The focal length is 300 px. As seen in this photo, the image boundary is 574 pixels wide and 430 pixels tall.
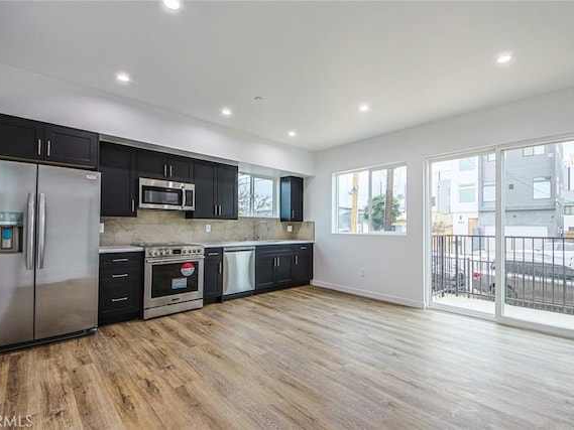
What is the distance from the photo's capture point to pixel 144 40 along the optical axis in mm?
2532

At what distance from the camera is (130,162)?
402 centimetres

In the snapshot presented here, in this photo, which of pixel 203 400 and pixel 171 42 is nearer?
pixel 203 400

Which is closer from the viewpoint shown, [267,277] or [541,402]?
[541,402]

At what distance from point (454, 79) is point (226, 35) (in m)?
2.29

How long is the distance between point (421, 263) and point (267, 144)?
3186mm

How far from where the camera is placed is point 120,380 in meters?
2.34

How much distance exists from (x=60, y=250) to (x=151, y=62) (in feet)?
6.82

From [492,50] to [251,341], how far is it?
350 cm

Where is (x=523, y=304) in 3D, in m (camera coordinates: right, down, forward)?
(2.98, 1.13, 3.75)

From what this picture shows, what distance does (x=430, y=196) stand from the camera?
178 inches

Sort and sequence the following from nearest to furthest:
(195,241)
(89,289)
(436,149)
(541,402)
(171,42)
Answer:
(541,402) < (171,42) < (89,289) < (436,149) < (195,241)

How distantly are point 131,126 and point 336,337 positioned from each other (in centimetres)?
349

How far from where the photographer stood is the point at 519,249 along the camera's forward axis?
146 inches

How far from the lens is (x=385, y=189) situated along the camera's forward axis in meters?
5.11

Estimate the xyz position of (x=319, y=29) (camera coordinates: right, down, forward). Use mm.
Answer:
(253, -1448, 2341)

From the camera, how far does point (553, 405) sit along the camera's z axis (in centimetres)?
201

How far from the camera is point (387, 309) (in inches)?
171

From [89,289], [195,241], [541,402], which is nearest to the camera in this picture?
[541,402]

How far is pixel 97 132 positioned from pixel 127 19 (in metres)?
1.62

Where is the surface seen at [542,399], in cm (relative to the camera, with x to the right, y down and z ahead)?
(179, 129, 208)

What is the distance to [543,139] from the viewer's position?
3445 mm

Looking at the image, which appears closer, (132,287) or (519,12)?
(519,12)
